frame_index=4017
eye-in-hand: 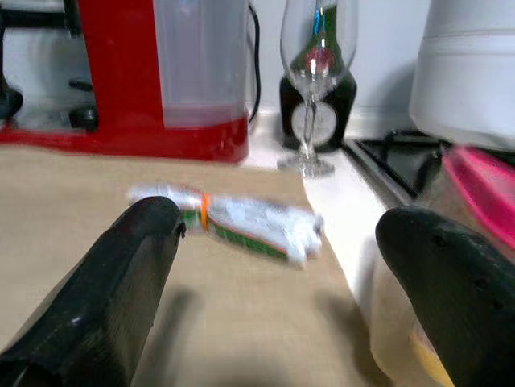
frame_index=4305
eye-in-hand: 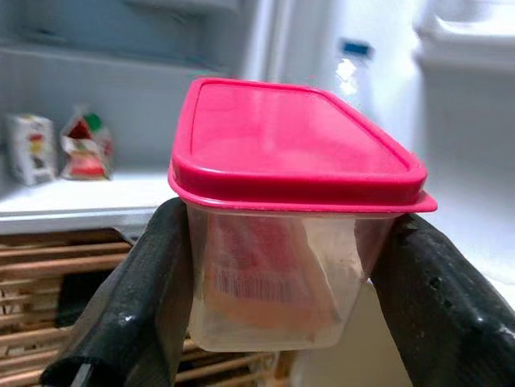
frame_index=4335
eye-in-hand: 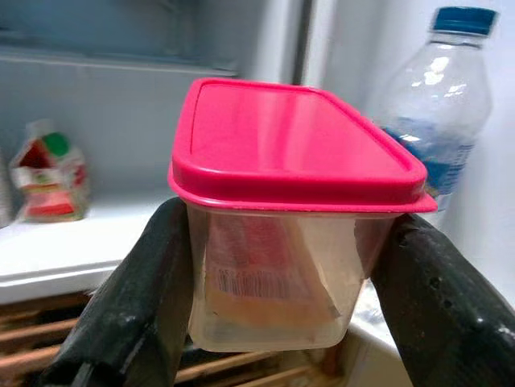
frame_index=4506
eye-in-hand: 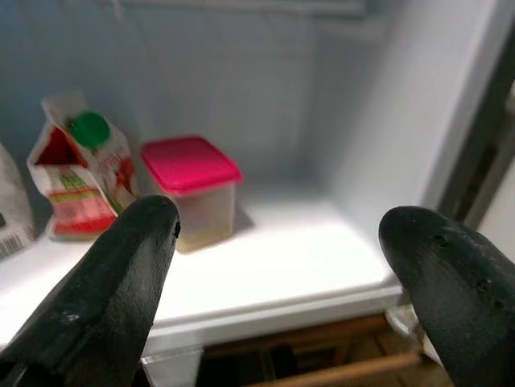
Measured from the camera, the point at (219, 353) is 274 mm away.
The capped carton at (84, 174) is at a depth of 297 mm.
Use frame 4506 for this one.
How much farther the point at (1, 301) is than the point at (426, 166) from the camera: 33 mm.
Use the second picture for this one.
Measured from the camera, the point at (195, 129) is 89 mm away.
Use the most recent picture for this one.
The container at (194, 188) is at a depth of 302 mm.
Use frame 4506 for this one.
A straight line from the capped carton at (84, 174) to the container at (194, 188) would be 101 mm long.
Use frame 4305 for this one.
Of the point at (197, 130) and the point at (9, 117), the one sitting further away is the point at (9, 117).
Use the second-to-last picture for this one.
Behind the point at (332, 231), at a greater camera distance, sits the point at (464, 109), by 133 mm.
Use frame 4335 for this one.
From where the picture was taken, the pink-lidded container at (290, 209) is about 67 mm away.
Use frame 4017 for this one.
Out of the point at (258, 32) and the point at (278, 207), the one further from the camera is the point at (258, 32).
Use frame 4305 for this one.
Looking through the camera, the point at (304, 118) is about 113 mm away.
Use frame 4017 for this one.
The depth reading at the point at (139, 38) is 283 mm.
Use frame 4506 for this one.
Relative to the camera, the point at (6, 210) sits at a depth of 281 mm.
